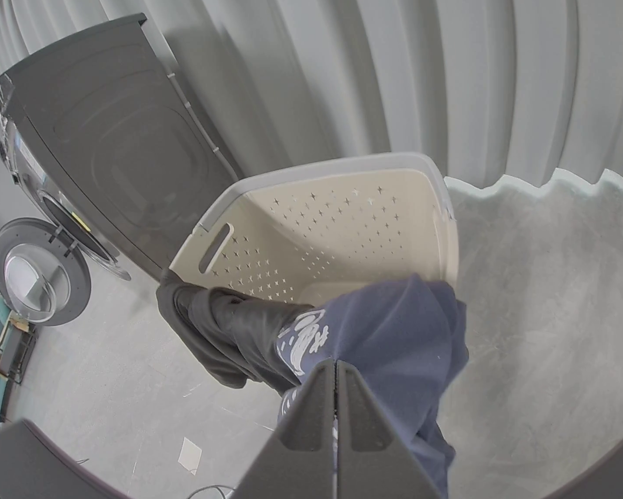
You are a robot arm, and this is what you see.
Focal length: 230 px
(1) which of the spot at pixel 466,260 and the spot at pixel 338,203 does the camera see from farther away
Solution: the spot at pixel 466,260
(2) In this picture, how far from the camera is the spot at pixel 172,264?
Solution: 0.330 m
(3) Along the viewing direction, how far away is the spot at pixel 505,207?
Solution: 0.554 m
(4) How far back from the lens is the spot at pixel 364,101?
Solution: 0.545 m
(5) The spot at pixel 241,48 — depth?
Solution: 0.480 m
